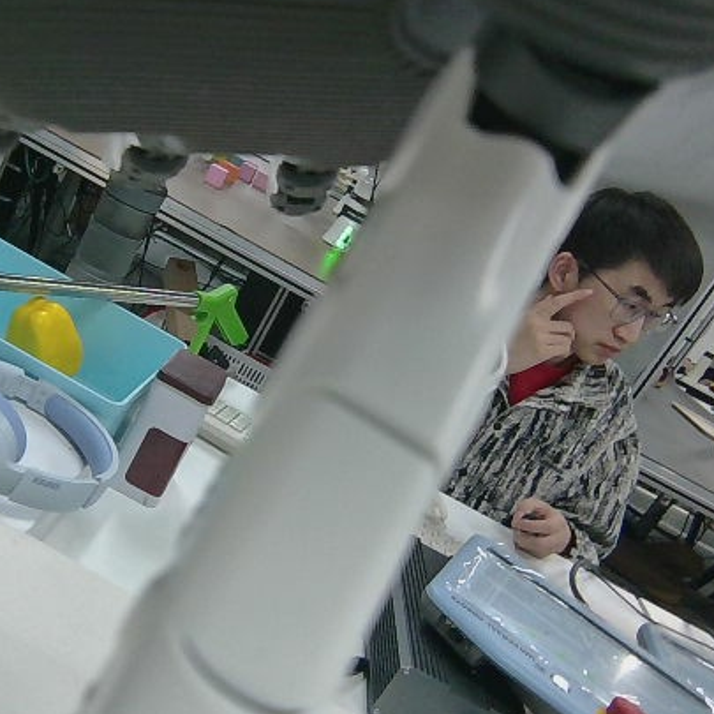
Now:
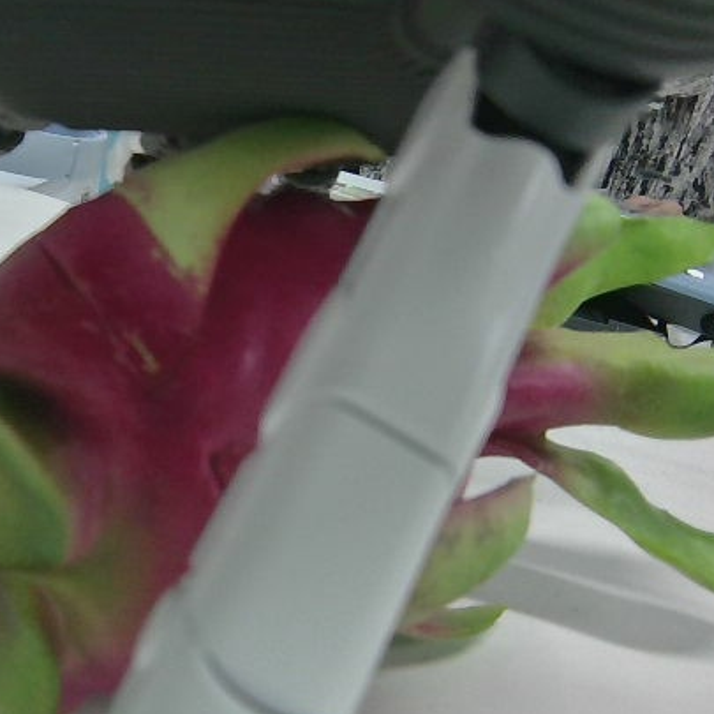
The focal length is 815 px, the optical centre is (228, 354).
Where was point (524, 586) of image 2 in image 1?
out of view
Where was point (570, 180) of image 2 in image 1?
on the gripper
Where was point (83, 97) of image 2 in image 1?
on the gripper
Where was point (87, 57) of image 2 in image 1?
on the gripper
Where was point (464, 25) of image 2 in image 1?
on the gripper
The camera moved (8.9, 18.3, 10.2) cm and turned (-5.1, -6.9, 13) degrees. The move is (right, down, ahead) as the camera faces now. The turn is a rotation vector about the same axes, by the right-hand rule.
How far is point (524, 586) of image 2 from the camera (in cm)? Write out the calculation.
Same point in image 1: out of view, so can't triangulate
Depth ≈ 22.4 cm
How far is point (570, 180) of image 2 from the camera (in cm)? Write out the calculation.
Same point in image 1: it moves with the camera, so can't triangulate
Depth ≈ 7.2 cm
